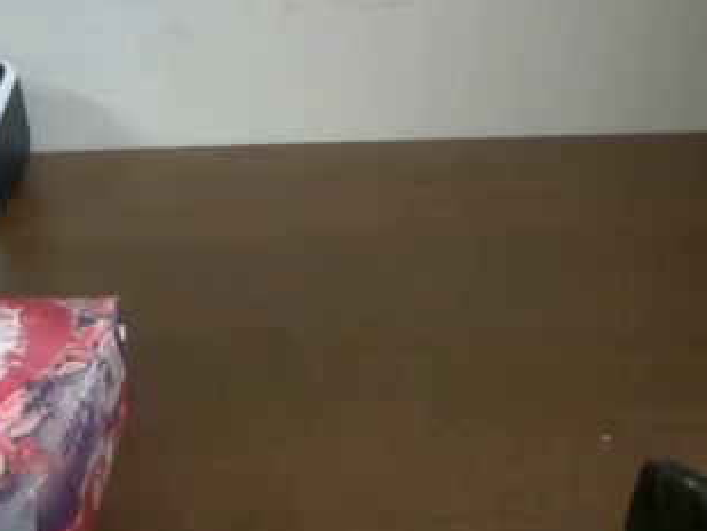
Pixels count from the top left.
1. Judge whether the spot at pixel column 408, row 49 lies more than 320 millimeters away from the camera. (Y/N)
Y.
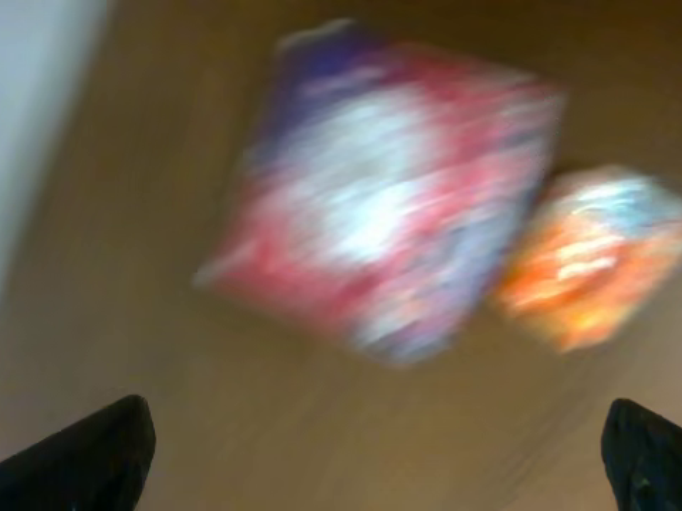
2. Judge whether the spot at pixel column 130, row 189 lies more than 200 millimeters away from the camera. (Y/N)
Y.
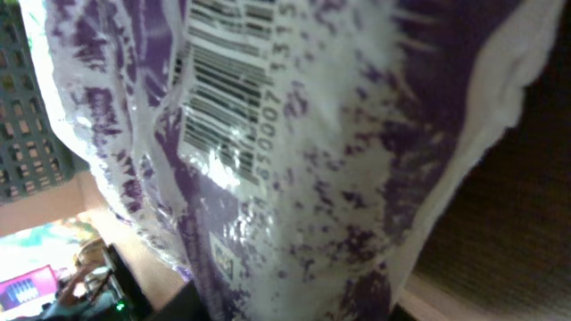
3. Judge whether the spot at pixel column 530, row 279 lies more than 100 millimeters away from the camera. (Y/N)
N.
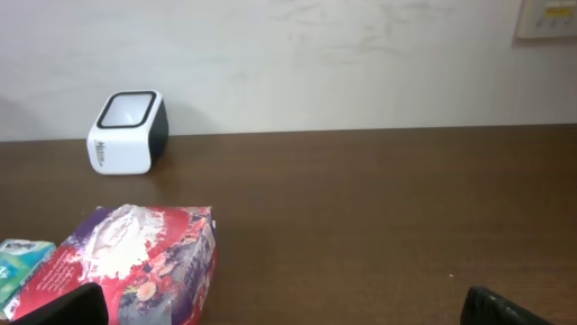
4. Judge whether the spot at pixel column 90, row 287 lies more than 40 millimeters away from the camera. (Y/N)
Y.
